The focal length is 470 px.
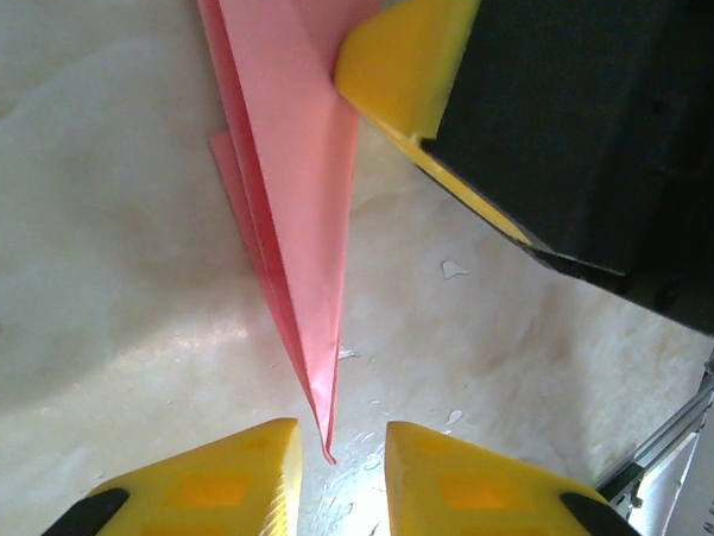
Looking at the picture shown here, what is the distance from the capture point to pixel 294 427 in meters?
0.09

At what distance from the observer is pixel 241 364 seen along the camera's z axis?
0.13 m

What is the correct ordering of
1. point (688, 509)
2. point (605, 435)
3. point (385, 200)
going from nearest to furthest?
1. point (385, 200)
2. point (605, 435)
3. point (688, 509)

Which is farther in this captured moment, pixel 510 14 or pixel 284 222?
pixel 284 222

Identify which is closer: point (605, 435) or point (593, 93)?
point (593, 93)

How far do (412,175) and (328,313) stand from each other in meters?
0.05

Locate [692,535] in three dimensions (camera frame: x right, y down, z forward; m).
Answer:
(0.419, 0.334, 0.591)

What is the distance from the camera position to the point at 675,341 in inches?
15.52

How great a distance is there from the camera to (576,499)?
0.206 feet

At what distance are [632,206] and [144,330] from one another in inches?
4.18

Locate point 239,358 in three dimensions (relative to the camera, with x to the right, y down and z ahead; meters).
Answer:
(-0.032, 0.024, 0.125)

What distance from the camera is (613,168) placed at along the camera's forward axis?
0.09m

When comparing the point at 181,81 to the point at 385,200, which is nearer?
the point at 181,81

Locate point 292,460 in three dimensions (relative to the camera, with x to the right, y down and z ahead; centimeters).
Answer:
(-1.1, 3.3, 7.9)

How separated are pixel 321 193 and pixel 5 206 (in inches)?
2.73

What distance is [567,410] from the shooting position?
0.29 metres

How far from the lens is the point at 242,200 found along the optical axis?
0.364ft

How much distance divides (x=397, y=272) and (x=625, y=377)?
0.27 metres

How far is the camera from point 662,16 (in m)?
0.08

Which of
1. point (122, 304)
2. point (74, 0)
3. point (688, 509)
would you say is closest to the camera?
point (74, 0)

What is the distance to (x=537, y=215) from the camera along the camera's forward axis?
8.8 centimetres

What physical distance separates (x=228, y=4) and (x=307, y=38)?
0.066 feet
